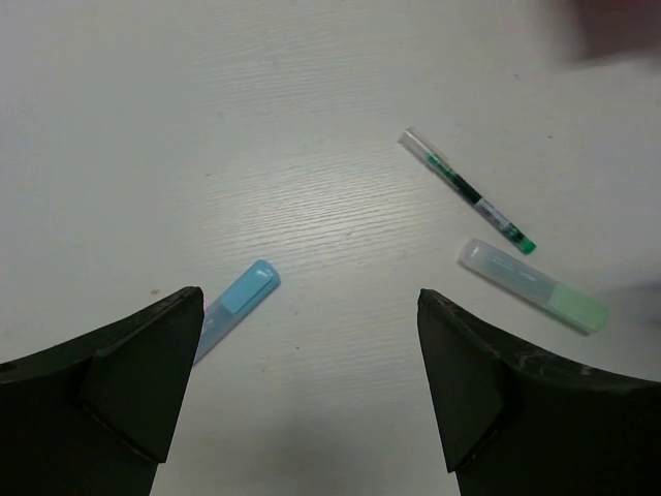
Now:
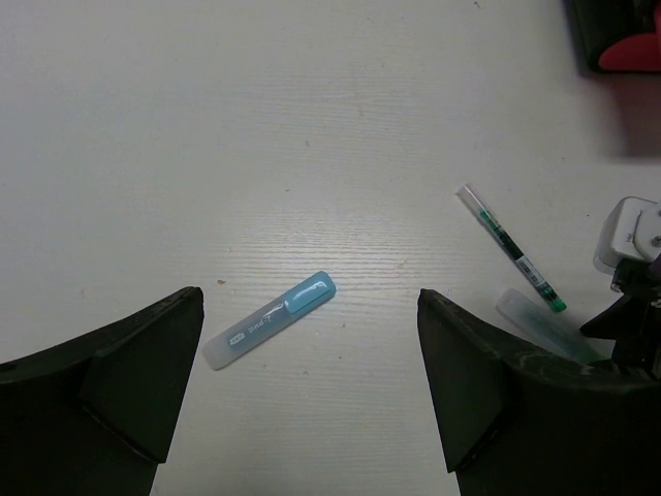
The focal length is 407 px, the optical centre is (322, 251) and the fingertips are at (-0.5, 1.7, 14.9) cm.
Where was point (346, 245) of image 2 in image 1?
[284, 224]
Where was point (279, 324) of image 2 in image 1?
[224, 327]
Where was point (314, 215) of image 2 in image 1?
[242, 197]
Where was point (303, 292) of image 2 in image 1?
[242, 288]
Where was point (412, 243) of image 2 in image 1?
[357, 207]
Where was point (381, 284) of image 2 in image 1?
[329, 260]
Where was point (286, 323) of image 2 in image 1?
[232, 324]
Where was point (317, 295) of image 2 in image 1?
[259, 287]
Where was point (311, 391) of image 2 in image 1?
[272, 388]
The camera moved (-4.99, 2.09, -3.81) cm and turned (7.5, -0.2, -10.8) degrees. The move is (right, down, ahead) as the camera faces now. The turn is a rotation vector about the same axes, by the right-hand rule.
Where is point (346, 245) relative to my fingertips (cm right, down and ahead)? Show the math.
In image 1: (284, 224)
Lens distortion: small
With the camera's turn undone = (284, 224) rotated by (-7.5, 0.2, 10.8) degrees = (286, 271)
Disparity in x = 286 - 346 = -60 px
Pixels from centre = 286 - 322 = -36 px
Depth = (focal length · move right - pixels from centre · move ahead) / disparity = (407 · (-4.99) - (-36) · (-3.81)) / (-60) = (-2030.93 - 137.16) / (-60) = -2168.09 / (-60) = 36.1 cm
Right of the camera = (x - centre x) · depth / focal length = (346 - 322) · 36.1 / 407 = 2.1 cm
Down from the camera = (y - centre y) · depth / focal length = (245 - 251) · 36.1 / 407 = -0.5 cm
From the fingertips = (right, down, depth) - fingertips = (2.1, -0.5, 36.1) - (-0.5, 1.7, 14.9) = (2.6, -2.2, 21.2) cm
If I closed now, would that point be between the fingertips? no
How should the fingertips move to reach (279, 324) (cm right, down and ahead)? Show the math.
In image 1: (224, 327)
Lens distortion: small
With the camera's turn undone = (224, 327) rotated by (-7.5, 0.2, 10.8) degrees = (205, 363)
Disparity in x = 205 - 279 = -74 px
Pixels from centre = 205 - 322 = -117 px
Depth = (focal length · move right - pixels from centre · move ahead) / disparity = (407 · (-4.99) - (-117) · (-3.81)) / (-74) = (-2030.93 - 445.77) / (-74) = -2476.7 / (-74) = 33.5 cm
Right of the camera = (x - centre x) · depth / focal length = (279 - 322) · 33.5 / 407 = -3.5 cm
Down from the camera = (y - centre y) · depth / focal length = (324 - 251) · 33.5 / 407 = 6.0 cm
From the fingertips = (right, down, depth) - fingertips = (-3.5, 6.0, 33.5) - (-0.5, 1.7, 14.9) = (-3.0, 4.3, 18.6) cm
If I closed now, would that point be between the fingertips? no
